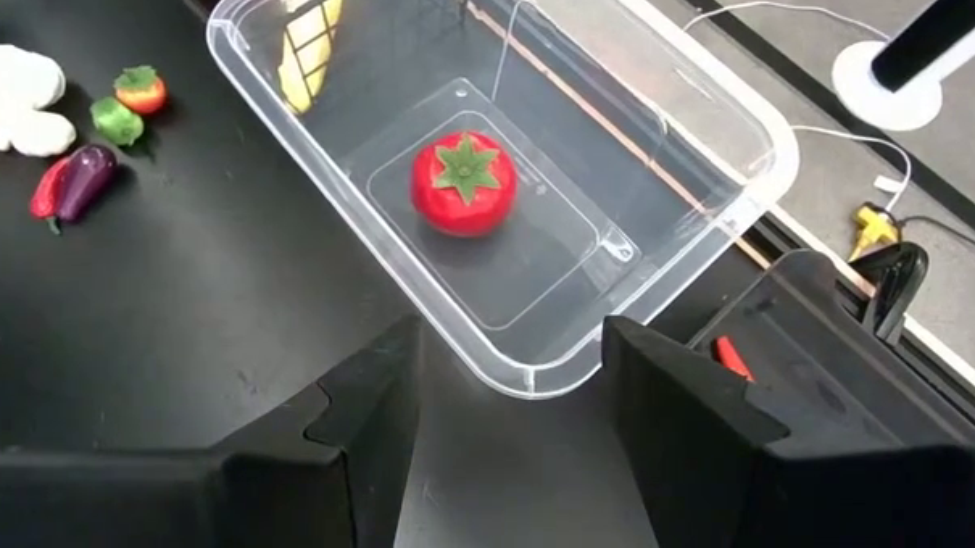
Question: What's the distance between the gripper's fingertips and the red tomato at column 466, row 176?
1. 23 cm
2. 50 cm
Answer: 1

